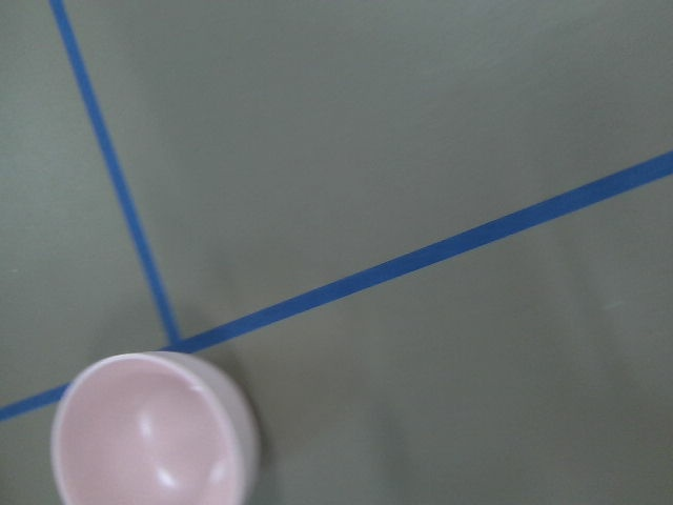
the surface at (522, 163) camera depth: 9.3 in
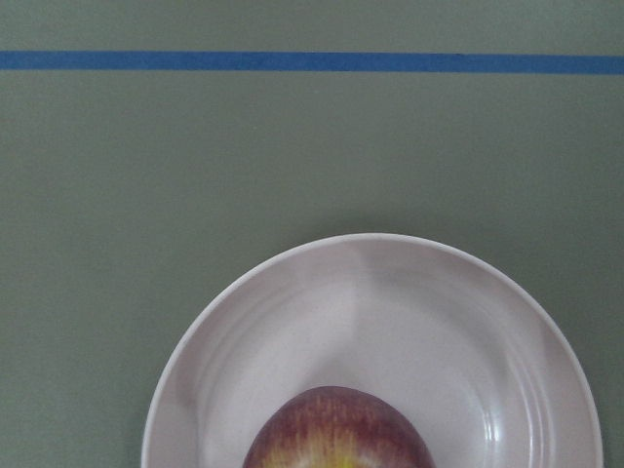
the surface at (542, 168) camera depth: 9.2 in
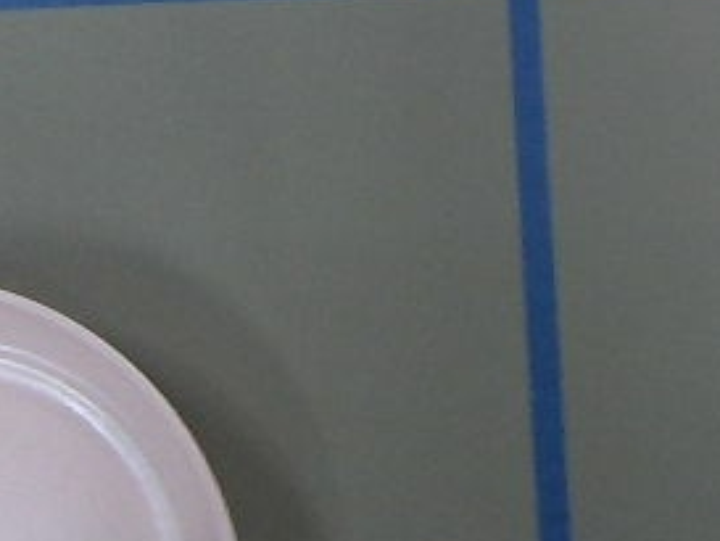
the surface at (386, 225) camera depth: 15.4 in
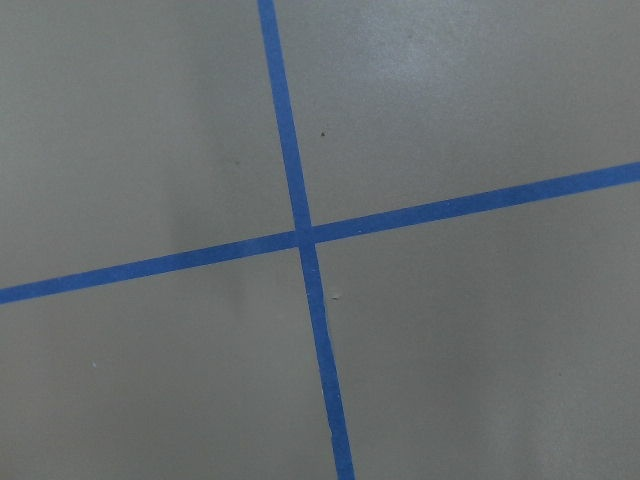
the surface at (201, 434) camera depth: 11.1 in
